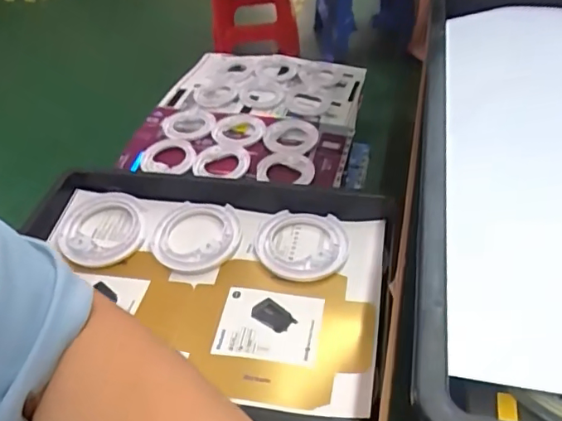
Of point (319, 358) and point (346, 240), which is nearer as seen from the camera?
point (319, 358)

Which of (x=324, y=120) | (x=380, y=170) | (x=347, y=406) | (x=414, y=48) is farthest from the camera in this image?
(x=414, y=48)

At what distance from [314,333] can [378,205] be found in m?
0.218

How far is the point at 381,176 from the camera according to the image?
166.5 cm

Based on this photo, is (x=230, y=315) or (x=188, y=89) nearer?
(x=230, y=315)

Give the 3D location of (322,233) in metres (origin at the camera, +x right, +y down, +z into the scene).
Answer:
(0.062, 0.034, 0.780)

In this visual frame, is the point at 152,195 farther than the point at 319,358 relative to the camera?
Yes

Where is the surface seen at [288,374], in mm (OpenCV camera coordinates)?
(9, 190, 598)

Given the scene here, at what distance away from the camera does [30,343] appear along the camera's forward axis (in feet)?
0.833

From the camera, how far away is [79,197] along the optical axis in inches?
33.91

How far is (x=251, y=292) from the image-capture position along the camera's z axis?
27.36 inches

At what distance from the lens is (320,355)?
2.071 ft

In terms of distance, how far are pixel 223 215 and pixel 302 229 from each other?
0.122 m

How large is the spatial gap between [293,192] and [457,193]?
23.3cm

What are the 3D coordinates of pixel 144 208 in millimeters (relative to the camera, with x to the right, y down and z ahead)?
(-217, -3, 820)

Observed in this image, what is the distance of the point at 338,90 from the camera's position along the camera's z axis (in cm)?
150.3

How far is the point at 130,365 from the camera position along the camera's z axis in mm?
261

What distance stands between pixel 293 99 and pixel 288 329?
3.115ft

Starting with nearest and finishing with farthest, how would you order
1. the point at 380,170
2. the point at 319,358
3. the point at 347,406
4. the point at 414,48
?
the point at 347,406 → the point at 319,358 → the point at 380,170 → the point at 414,48

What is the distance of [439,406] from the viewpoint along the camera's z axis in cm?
24.1

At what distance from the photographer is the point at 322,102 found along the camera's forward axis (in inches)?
58.61

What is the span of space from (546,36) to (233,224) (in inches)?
18.31

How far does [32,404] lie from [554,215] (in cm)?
64.5
